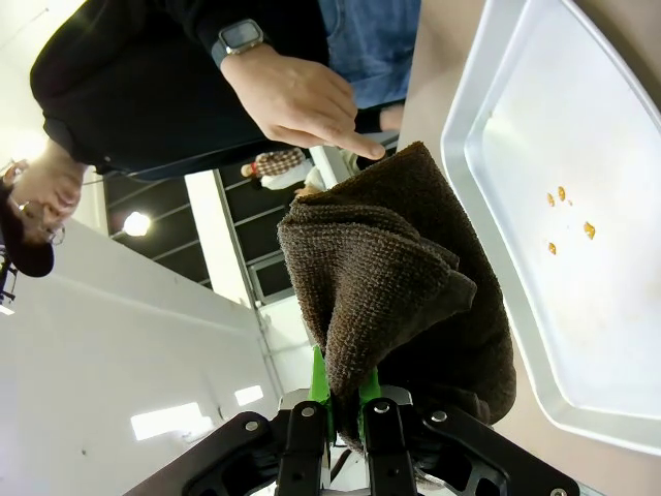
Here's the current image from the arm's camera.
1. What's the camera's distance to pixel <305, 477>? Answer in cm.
7.4 cm
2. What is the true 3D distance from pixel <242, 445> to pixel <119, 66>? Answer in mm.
592 mm
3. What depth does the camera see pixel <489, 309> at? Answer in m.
0.141 m
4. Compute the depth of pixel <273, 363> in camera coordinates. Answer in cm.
585.0 cm
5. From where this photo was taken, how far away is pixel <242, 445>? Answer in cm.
8.5 cm
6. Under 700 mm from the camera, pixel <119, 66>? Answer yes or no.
Yes
